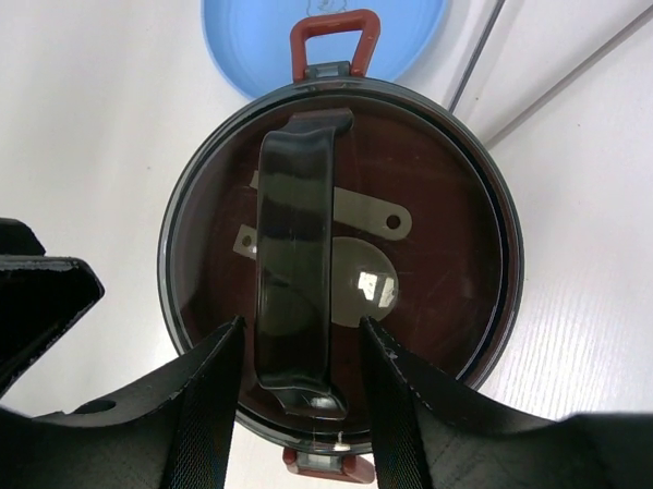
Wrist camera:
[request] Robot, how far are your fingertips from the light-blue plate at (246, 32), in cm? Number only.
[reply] 31.3
